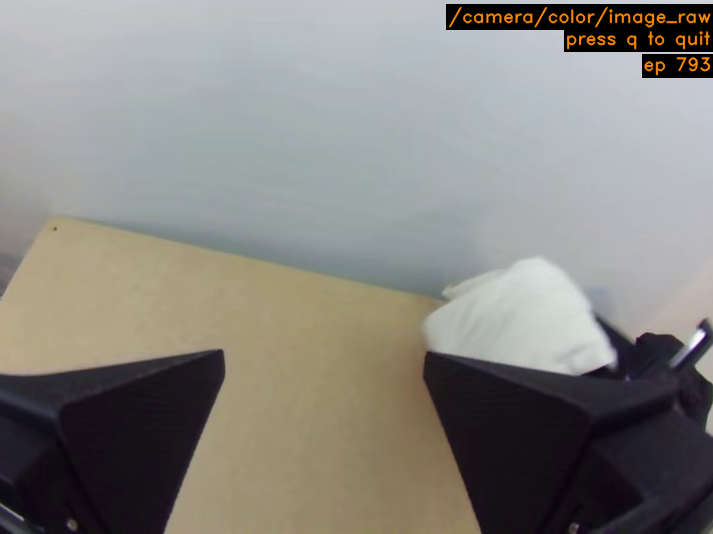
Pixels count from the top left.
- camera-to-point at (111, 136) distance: 308 millimeters
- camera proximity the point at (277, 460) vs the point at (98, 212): the point at (277, 460)
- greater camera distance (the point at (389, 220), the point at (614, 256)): the point at (614, 256)
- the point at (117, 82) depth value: 260 millimeters
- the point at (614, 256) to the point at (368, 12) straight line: 611 millimeters
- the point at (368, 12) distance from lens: 250 millimeters
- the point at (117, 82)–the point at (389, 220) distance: 377 millimeters
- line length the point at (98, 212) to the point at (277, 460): 411 millimeters
